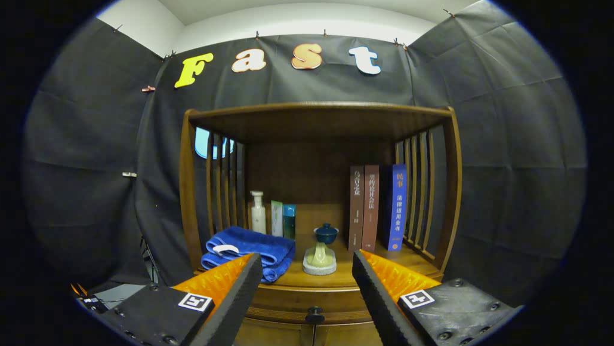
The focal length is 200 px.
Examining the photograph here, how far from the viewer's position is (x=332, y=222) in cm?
65.5

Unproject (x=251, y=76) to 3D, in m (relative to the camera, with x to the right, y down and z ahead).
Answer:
(-0.347, -0.693, 1.054)

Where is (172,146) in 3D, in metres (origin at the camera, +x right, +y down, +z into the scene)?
(-0.843, -0.195, 1.003)

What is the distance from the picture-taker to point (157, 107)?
1.01 metres

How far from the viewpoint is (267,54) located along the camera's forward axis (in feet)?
3.52

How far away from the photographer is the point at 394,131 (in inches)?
18.69

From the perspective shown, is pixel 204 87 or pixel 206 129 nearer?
pixel 206 129

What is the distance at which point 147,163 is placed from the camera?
977mm

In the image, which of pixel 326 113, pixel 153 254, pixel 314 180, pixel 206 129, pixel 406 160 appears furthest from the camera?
pixel 153 254

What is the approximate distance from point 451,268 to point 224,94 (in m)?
1.73

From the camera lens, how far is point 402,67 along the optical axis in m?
1.06

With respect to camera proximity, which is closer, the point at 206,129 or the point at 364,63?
the point at 206,129

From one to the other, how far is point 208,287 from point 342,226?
61.6 cm

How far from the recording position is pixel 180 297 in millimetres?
55

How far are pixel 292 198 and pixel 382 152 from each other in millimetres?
368

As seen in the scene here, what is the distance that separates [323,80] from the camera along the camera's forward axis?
1.05 metres

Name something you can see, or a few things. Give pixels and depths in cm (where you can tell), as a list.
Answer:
- countertop [338, 276]: 35.3 cm
- small teapot [321, 250]: 39.2 cm
- blue towel [249, 250]
- drawer [311, 302]: 30.3 cm
- wooden cabinet [319, 203]: 66.4 cm

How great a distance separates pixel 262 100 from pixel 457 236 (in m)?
1.35
